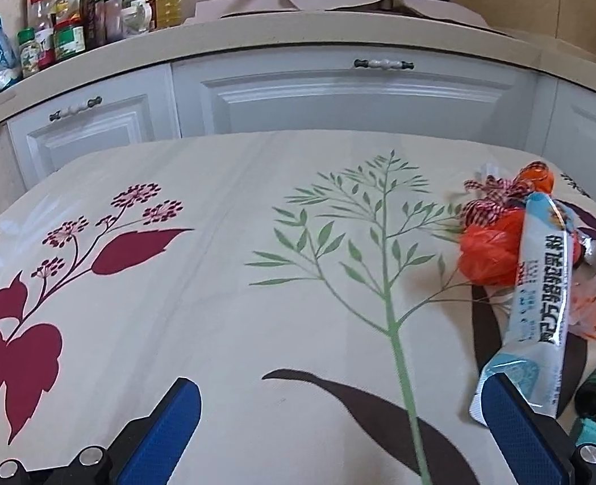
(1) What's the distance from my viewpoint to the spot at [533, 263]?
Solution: I'd estimate 14.6 cm.
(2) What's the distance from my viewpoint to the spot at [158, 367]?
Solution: I'd estimate 16.1 cm.
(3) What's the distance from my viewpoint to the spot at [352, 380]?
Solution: I'd estimate 14.9 cm.
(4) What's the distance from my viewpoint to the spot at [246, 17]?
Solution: I'd estimate 51.4 cm.
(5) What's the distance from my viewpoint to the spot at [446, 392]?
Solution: I'd estimate 13.8 cm.
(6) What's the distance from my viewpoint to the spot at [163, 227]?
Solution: I'd estimate 27.4 cm.
